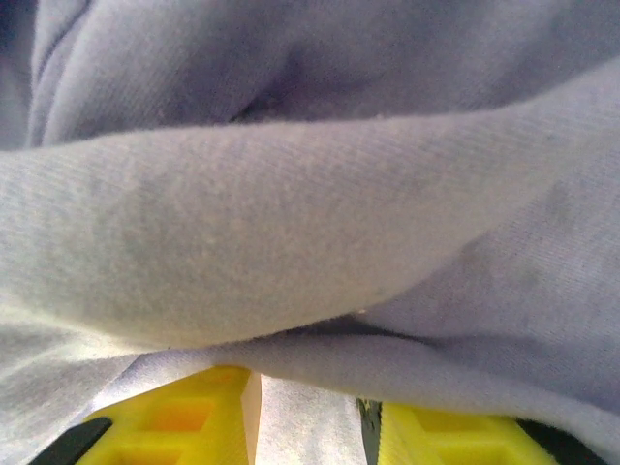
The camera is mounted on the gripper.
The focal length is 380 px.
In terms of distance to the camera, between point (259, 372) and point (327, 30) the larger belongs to point (259, 372).
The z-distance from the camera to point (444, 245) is 2.7 in.
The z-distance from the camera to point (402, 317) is 3.1 in.
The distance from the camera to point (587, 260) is 2.6 in.
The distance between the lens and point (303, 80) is 2.7 in.
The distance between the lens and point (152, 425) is 2.6 in.
